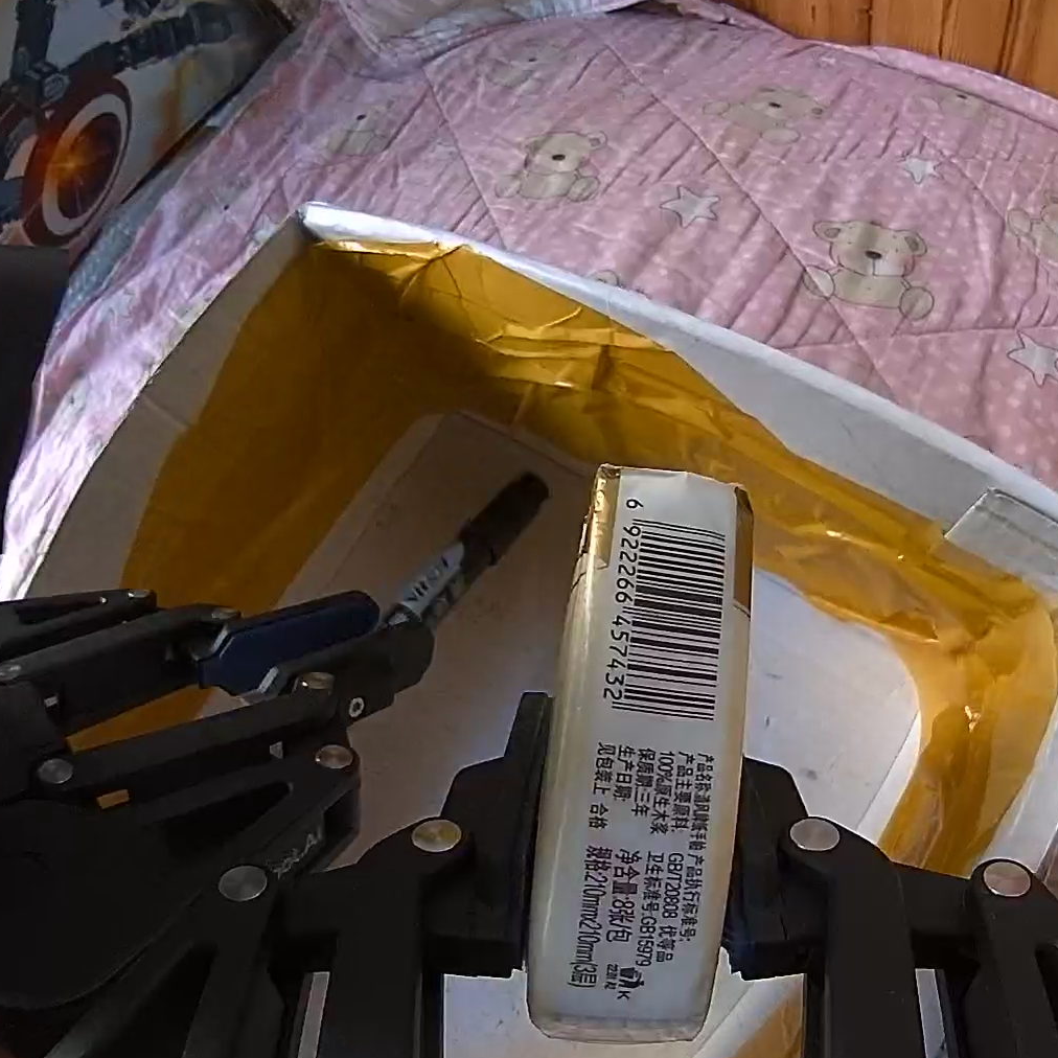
Q: To put the gold tissue pack at pixel column 651, row 751 where the box at pixel column 1019, row 533 is, should it go right or left in the photo?
A: right
Q: Is the gold tissue pack at pixel column 651, row 751 thinner than 6 cm in width? Reply YES or NO.
A: YES
Q: In the image, to move the gold tissue pack at pixel column 651, row 751 to the box at pixel column 1019, row 533, is the direction down or up?
A: up
